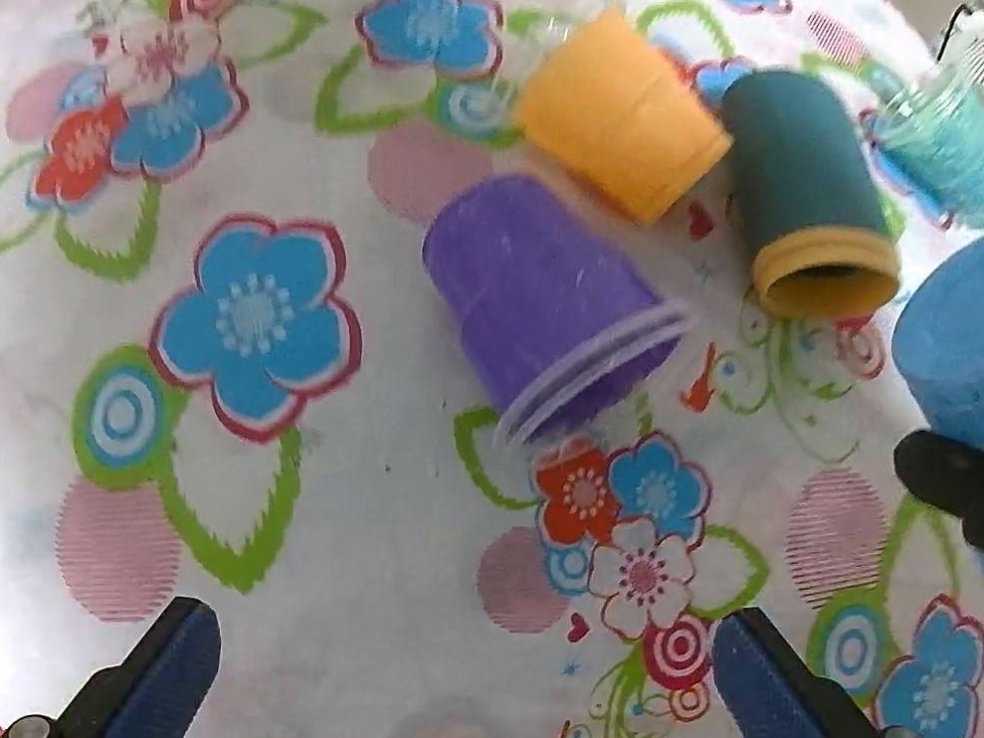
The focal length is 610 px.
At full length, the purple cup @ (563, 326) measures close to 91 millimetres.
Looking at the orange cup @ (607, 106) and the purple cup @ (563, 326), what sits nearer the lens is the purple cup.
